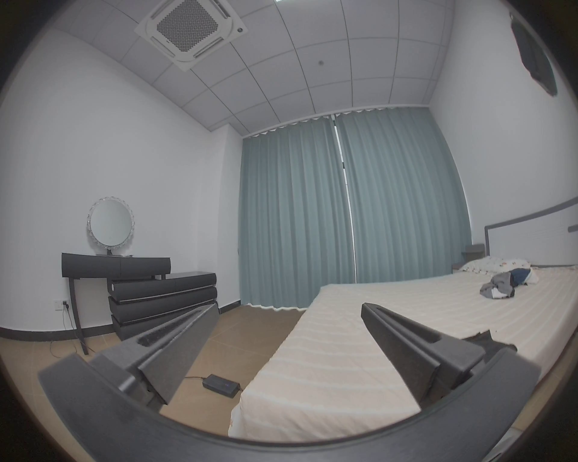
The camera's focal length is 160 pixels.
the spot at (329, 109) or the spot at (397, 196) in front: the spot at (397, 196)
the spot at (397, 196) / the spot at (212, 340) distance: 2.5 m
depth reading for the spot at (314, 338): 0.5 m
